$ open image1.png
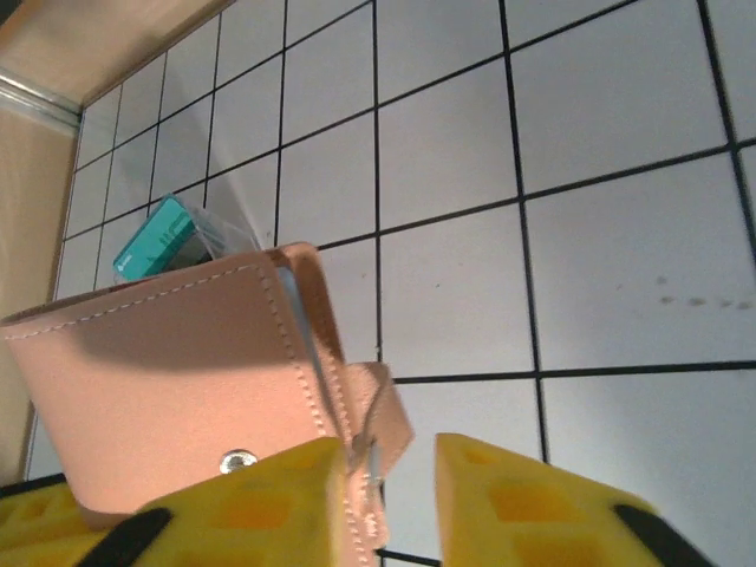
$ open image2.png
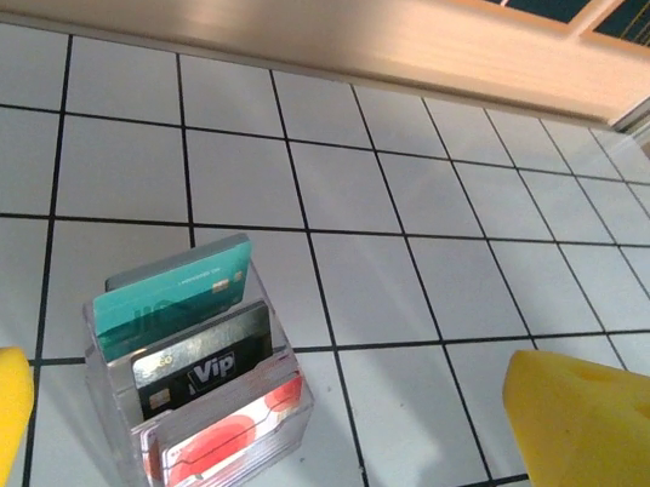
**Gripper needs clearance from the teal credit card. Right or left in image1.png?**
Right.

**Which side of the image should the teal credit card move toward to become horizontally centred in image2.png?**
Right.

